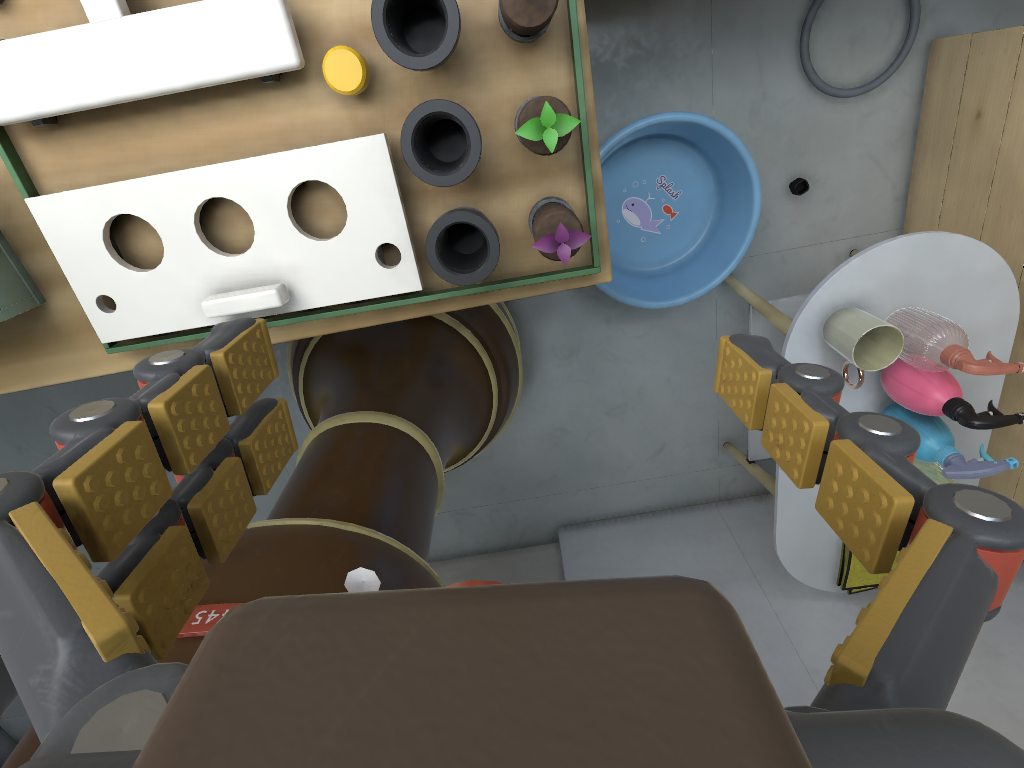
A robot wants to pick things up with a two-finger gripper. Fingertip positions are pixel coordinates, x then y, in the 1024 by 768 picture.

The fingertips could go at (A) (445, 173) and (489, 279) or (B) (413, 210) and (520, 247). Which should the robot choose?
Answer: B

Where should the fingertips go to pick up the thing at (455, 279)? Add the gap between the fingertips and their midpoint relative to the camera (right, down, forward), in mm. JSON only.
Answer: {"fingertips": [[416, 225], [512, 253]], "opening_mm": 73, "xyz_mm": [-35, -108, 409]}

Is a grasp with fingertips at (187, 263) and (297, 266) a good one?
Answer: No

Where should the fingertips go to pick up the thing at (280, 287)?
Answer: [[240, 273], [258, 317]]

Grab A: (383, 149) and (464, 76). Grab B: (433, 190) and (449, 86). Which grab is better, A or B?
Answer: B

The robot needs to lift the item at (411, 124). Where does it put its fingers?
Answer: [[416, 87], [471, 190]]

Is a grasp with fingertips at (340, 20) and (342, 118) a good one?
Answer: Yes

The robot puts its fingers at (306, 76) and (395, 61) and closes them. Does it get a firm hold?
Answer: No

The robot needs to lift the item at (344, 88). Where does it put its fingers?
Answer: [[312, 22], [386, 119]]

